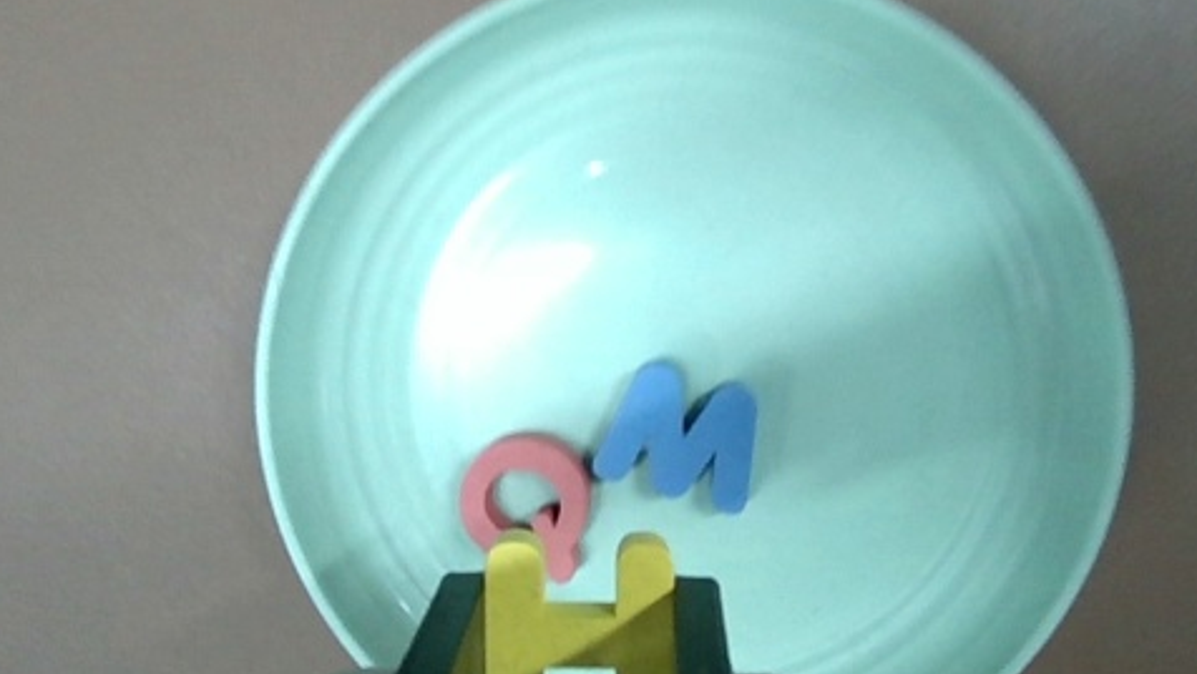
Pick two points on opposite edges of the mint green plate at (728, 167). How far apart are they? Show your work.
Actual size: about 19.6 cm
Edges: (275, 265), (1129, 399)
Size in pixels = sqrt((1129 - 275)^2 + (399 - 265)^2) = 864 px
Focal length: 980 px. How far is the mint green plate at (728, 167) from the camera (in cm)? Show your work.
Depth = focal length * actual size / size in pixels = 980 * 19.6 / 864 = 22.2 cm
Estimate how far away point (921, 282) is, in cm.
23.6
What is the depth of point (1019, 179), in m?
0.221
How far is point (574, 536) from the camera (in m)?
0.242
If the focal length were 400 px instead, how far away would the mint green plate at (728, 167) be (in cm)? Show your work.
Depth = focal length * actual size / size in pixels = 400 * 19.6 / 864 = 9.1 cm
